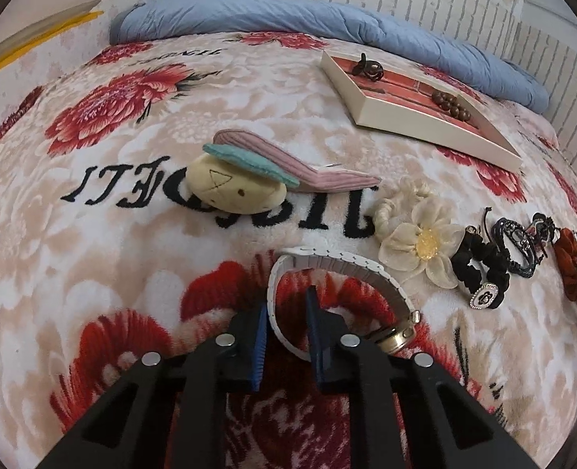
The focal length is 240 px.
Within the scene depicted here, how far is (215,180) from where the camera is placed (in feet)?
0.389

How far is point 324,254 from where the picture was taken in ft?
0.404

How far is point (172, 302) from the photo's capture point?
0.359 feet

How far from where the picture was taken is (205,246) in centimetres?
13.6

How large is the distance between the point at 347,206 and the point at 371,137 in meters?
0.111

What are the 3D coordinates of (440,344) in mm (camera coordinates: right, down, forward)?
(92, 66, 114)

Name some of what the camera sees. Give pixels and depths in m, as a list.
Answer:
- shallow cream box (414, 113): 0.213 m
- plush clip (232, 184): 0.120 m
- white watch strap (328, 260): 0.125 m

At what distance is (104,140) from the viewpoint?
0.196 m

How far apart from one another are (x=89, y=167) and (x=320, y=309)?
0.243 m

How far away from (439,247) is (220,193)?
0.455 ft

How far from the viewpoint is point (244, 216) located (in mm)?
155

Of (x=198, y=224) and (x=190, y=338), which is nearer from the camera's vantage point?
(x=190, y=338)

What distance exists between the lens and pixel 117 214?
0.144 metres

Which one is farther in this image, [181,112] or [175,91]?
[175,91]

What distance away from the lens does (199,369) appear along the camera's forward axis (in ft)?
0.197

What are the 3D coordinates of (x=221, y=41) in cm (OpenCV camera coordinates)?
(-18.0, -51.9, 48.1)

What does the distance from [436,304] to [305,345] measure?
9.0cm

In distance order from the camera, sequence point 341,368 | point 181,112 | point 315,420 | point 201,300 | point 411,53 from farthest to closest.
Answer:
point 411,53 → point 181,112 → point 201,300 → point 315,420 → point 341,368
